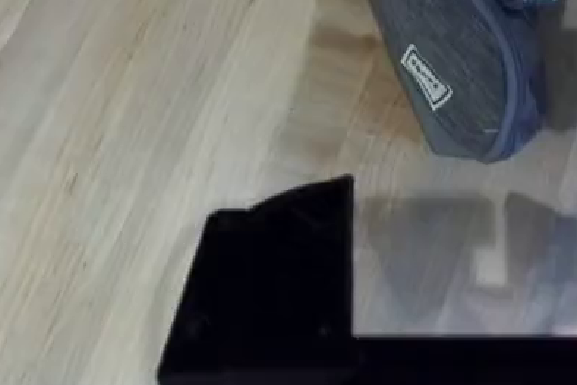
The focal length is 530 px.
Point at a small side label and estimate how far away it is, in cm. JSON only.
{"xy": [435, 90], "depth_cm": 30.3}
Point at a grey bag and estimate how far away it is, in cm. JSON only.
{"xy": [454, 10], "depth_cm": 27.1}
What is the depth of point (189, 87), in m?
0.343
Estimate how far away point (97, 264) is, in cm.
32.0
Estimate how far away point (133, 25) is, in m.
0.352
